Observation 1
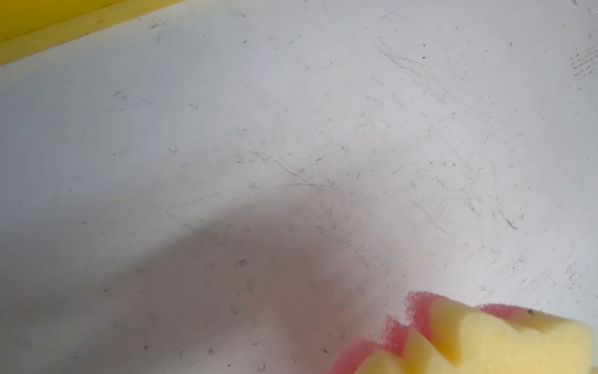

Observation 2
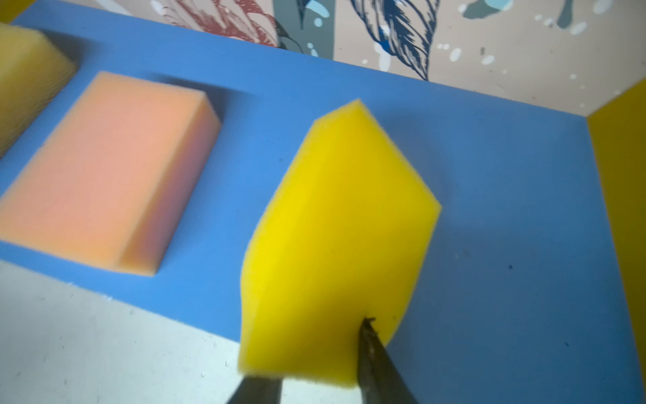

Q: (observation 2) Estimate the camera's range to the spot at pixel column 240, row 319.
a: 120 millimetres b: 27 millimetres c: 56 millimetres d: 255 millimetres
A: a
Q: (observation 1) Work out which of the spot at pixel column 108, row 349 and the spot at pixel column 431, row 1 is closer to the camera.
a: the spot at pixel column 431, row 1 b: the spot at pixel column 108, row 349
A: b
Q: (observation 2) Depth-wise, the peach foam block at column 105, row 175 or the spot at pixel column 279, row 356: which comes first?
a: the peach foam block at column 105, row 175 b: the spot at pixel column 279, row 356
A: b
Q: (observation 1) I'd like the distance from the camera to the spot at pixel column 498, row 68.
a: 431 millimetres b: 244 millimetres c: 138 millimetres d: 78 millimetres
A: b
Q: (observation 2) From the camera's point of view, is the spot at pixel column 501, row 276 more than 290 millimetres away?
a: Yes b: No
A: b
